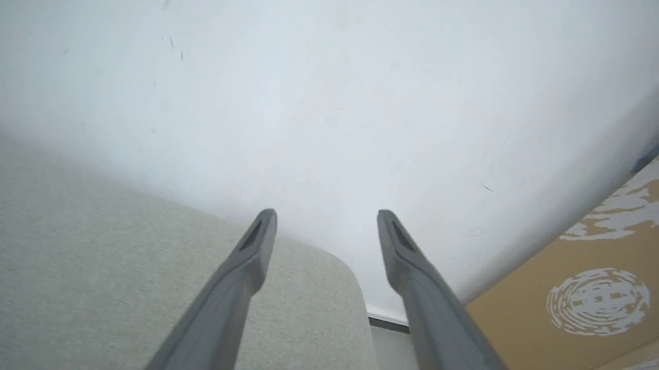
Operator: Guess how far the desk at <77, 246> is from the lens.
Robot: Looks like 0.269 meters.
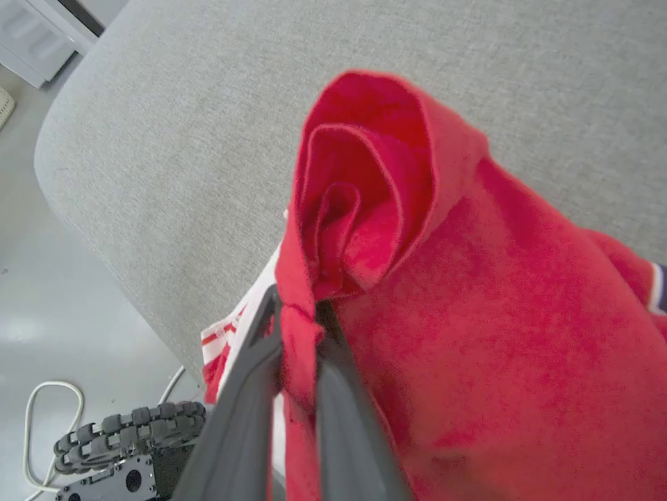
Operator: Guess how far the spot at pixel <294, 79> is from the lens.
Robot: Looks like 0.223 meters.
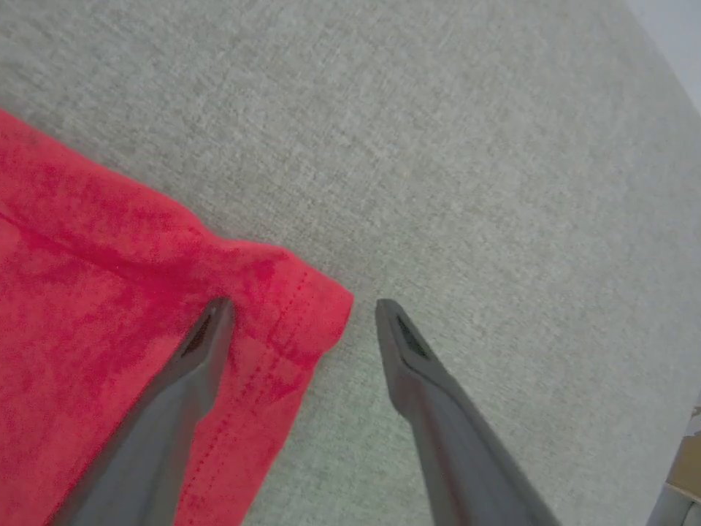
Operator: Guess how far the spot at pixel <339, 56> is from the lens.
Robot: Looks like 0.119 meters.
